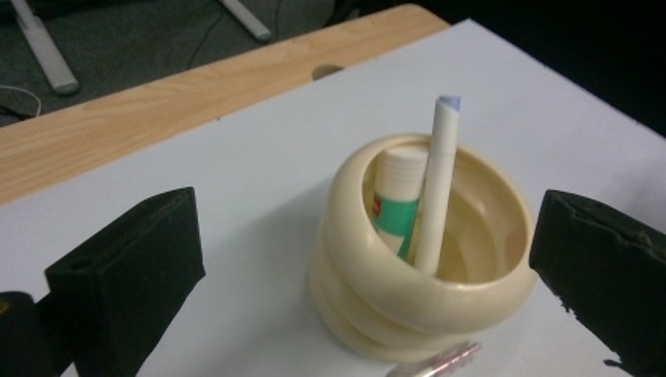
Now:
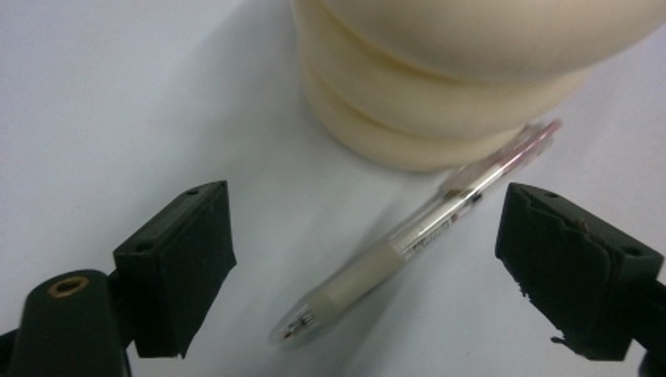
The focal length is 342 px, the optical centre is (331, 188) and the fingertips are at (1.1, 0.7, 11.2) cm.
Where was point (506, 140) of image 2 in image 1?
[439, 350]
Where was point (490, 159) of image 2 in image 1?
[426, 362]
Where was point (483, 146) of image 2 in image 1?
[421, 352]
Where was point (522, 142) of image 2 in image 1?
[450, 354]
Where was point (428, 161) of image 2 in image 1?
[382, 355]
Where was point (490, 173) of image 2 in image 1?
[426, 372]
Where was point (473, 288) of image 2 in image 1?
out of view
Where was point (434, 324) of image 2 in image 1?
out of view
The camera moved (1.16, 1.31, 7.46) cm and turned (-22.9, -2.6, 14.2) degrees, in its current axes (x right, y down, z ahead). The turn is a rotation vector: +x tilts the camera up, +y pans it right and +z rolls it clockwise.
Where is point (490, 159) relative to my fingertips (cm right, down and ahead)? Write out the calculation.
In image 1: (426, 362)
Lens distortion: small
With the camera's turn undone = (426, 362) rotated by (22.9, 2.6, -14.2) degrees = (454, 188)
Disparity in x = 454 - 490 = -36 px
Pixels from centre = 454 - 331 = 123 px
Depth = (focal length * move right - pixels from centre * move ahead) / disparity = (342 * 1.16 - 123 * 7.46) / (-36) = (396.72 - 917.58) / (-36) = -520.86 / (-36) = 14.5 cm
Right of the camera = (x - centre x) * depth / focal length = (490 - 331) * 14.5 / 342 = 6.7 cm
Down from the camera = (y - centre y) * depth / focal length = (159 - 188) * 14.5 / 342 = -1.2 cm
Offset = (right, down, depth) - fingertips = (6.7, -1.2, 14.5) - (1.1, 0.7, 11.2) = (5.6, -1.9, 3.3) cm
If I closed now, would that point be between the fingertips? no
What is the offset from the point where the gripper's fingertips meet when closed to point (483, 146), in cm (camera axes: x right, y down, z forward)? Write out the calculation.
In image 1: (421, 352)
Lens distortion: small
With the camera's turn undone = (421, 352) rotated by (22.9, 2.6, -14.2) degrees = (448, 181)
Disparity in x = 448 - 483 = -35 px
Pixels from centre = 448 - 331 = 117 px
Depth = (focal length * move right - pixels from centre * move ahead) / disparity = (342 * 1.16 - 117 * 7.46) / (-35) = (396.72 - 872.82) / (-35) = -476.1 / (-35) = 13.6 cm
Right of the camera = (x - centre x) * depth / focal length = (483 - 331) * 13.6 / 342 = 6.0 cm
Down from the camera = (y - centre y) * depth / focal length = (146 - 188) * 13.6 / 342 = -1.7 cm
Offset = (right, down, depth) - fingertips = (6.0, -1.7, 13.6) - (1.1, 0.7, 11.2) = (4.9, -2.4, 2.4) cm
If I closed now, would that point be between the fingertips? no
